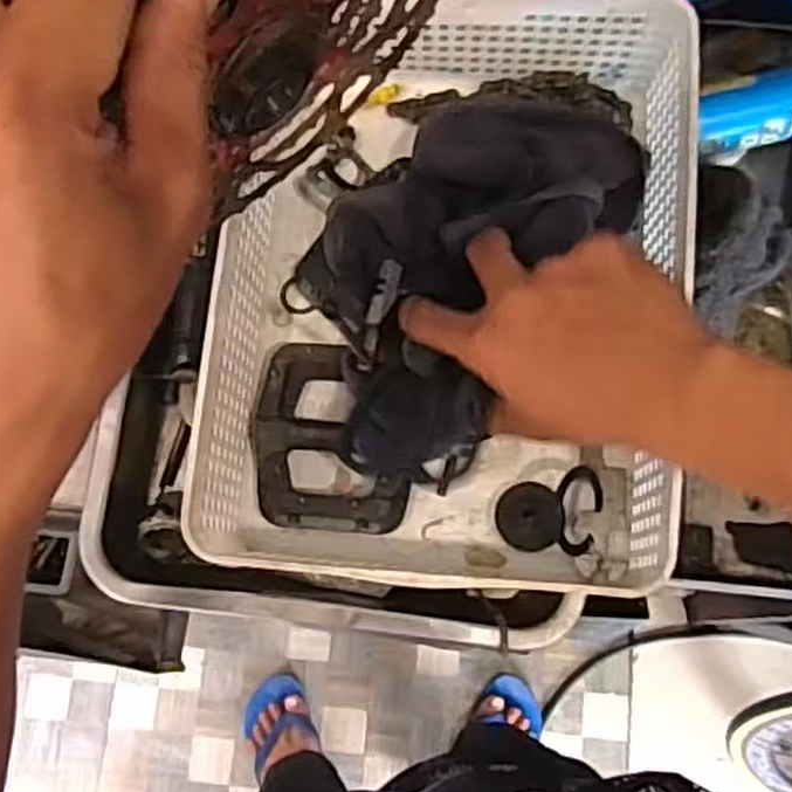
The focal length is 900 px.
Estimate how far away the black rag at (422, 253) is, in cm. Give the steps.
Edges: (597, 111), (349, 465)
True span ≈ 24.4 cm
Span in pixels = √((597 − 349)² + (465 − 111)²) = 432 px
Depth = focal length × true span ÷ span in pixels = 900 × 24.4 ÷ 432 = 50.8 cm
